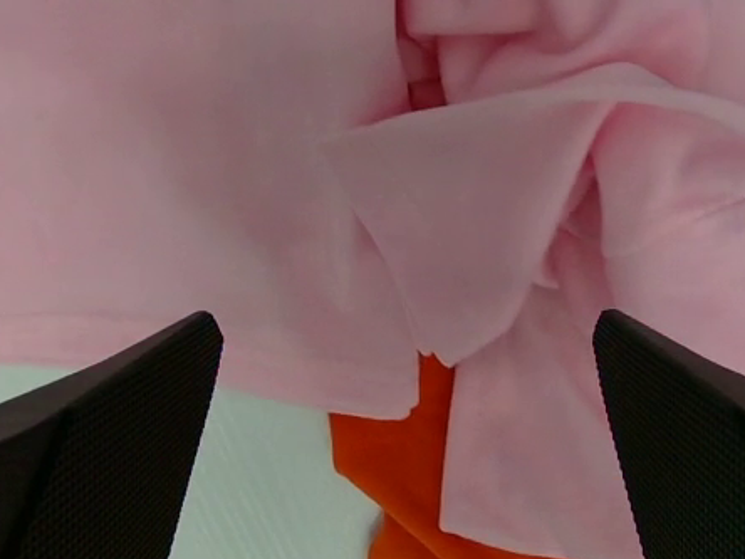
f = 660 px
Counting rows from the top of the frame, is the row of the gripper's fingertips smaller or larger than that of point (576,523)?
smaller
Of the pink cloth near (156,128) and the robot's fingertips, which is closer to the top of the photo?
the pink cloth near (156,128)
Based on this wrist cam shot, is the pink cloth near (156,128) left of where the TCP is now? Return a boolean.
true
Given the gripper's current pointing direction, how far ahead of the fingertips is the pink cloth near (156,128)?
~8.7 cm
